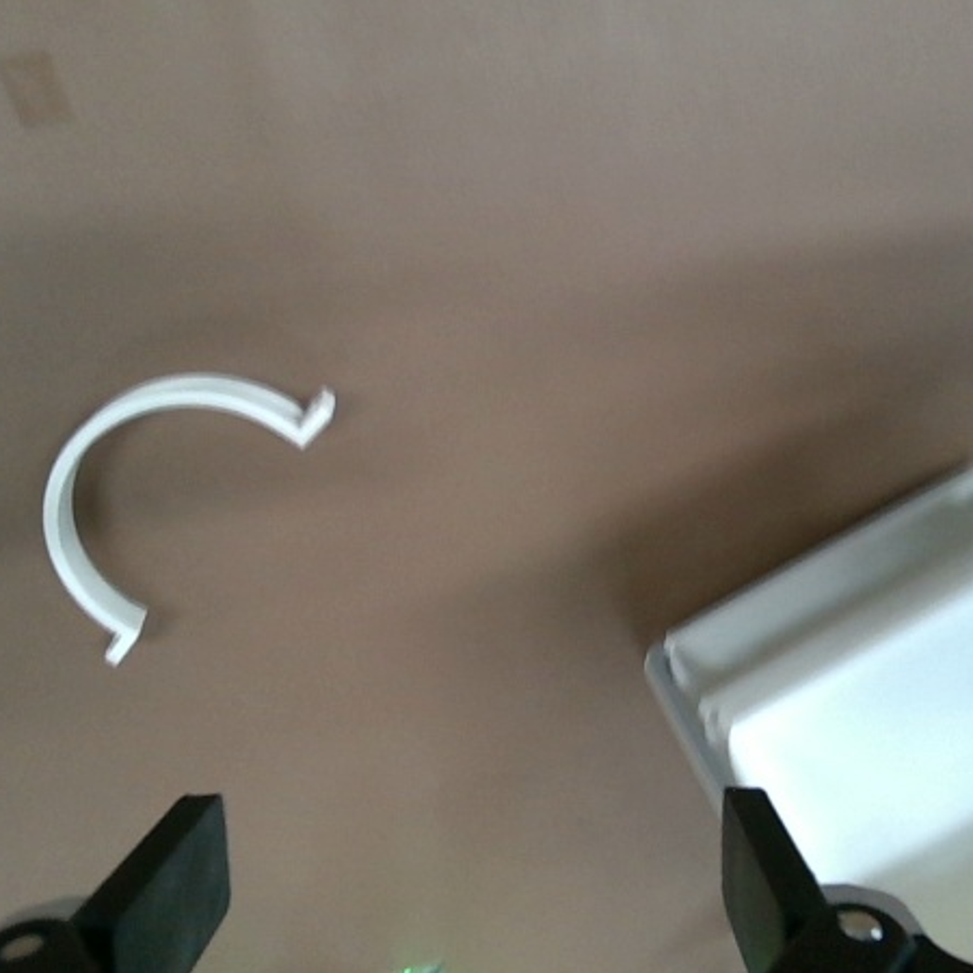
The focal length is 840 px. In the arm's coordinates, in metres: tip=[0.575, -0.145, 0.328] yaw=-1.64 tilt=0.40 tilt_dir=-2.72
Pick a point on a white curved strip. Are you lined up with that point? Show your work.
White curved strip: at (230, 394)
Where the gripper would land: (392, 354)
Offset right in the image ~ -0.085 m
Offset up in the image ~ -0.011 m
Image right, in the arm's axes = (cos(yaw), sin(yaw)) = (cos(-1.64), sin(-1.64)) = (-0.069, -0.998)
Image up, in the arm's axes = (-sin(yaw), cos(yaw)) = (0.998, -0.069)
Move = offset right * image right + offset up * image up = -0.085 * (-0.069, -0.998) + (-0.011) * (0.998, -0.069) = (-0.005, 0.086) m
Goal = tip + move = (0.575, -0.145) + (-0.005, 0.086) = (0.570, -0.059) m
Length of the move = sqrt((-0.005)**2 + 0.086**2) = 0.086 m
Lined up (within 0.02 m)? 0.086 >= 0.02, so no
